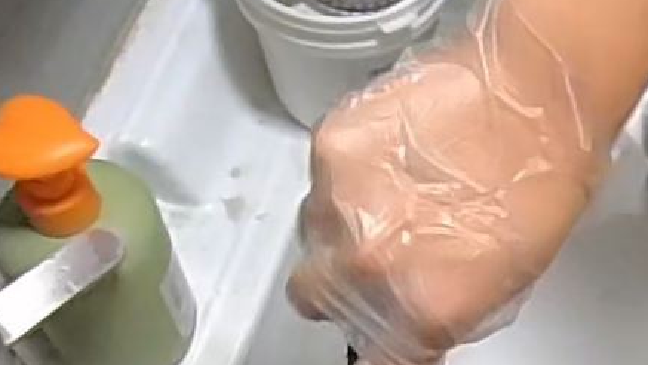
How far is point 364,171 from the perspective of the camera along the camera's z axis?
268 millimetres

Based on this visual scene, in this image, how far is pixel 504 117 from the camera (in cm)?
25.9

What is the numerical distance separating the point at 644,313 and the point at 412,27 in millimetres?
232

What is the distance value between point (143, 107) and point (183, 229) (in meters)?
0.076

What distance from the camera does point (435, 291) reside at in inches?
10.22

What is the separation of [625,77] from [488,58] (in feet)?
0.126

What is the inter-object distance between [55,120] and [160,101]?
7.62 inches

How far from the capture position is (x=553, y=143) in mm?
257

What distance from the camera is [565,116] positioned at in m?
0.256

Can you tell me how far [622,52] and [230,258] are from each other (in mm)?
368

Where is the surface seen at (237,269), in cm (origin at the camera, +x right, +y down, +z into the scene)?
(-5.0, 5.3, 58.2)

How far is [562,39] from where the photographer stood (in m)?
0.254

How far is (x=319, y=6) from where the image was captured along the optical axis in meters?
0.519

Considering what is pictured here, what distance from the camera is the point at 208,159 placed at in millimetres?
602

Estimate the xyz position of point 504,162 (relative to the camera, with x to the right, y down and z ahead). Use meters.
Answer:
(0.050, -0.006, 0.258)

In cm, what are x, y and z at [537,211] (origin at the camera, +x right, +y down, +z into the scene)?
(6.0, 0.8, 26.1)

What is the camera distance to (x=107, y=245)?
41.0 cm

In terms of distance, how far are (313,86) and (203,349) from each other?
16.7 centimetres
